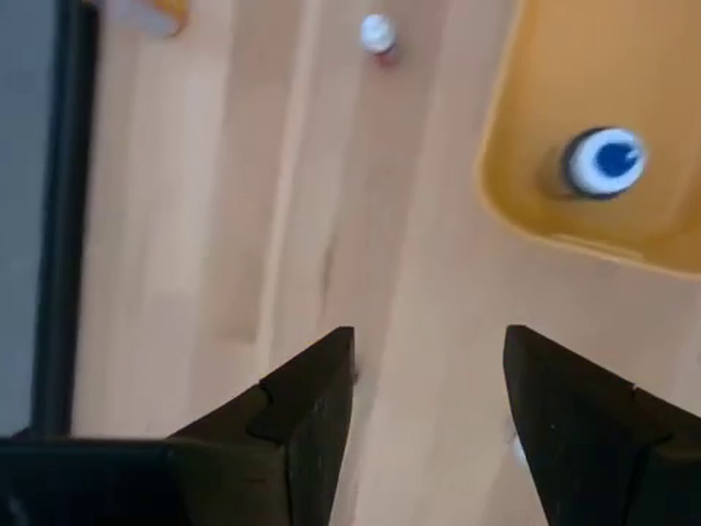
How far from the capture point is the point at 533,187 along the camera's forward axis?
288 mm

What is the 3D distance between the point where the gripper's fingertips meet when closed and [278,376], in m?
0.043

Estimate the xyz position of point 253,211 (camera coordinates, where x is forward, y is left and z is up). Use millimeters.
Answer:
(337, 67, 36)

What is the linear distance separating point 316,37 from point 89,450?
0.324m

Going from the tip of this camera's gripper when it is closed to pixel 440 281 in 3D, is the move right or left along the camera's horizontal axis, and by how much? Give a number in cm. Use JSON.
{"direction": "right", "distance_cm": 4.1}

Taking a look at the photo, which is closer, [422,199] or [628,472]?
[628,472]

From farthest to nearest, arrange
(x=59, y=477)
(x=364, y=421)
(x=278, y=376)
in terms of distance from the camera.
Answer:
(x=364, y=421) > (x=278, y=376) > (x=59, y=477)

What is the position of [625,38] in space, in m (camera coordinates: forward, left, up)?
(0.271, -0.166, 0.135)

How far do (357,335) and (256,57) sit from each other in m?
0.201

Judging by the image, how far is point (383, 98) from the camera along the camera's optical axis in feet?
1.016

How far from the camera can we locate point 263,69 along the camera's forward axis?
32.5 cm

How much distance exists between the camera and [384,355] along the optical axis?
1.075 feet

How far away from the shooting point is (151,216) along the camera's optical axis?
1.163ft

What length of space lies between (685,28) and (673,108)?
0.046m

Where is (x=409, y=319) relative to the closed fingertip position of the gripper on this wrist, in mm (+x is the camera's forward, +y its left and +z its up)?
(213, -22, -18)

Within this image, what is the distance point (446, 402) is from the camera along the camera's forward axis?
32.1 cm

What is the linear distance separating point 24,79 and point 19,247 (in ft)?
0.404

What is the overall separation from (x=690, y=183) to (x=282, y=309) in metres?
0.275

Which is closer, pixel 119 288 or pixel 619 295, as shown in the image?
pixel 619 295

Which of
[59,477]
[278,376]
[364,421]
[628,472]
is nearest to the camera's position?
[59,477]

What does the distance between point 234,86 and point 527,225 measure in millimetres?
217

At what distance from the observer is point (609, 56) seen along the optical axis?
10.80 inches

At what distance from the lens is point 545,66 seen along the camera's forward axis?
283mm

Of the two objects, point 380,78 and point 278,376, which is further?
point 380,78

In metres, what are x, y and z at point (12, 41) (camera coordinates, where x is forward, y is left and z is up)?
(0.362, 0.243, 0.160)

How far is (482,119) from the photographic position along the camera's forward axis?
0.297m

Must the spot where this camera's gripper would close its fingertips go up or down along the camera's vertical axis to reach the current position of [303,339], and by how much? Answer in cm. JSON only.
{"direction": "down", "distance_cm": 3.4}
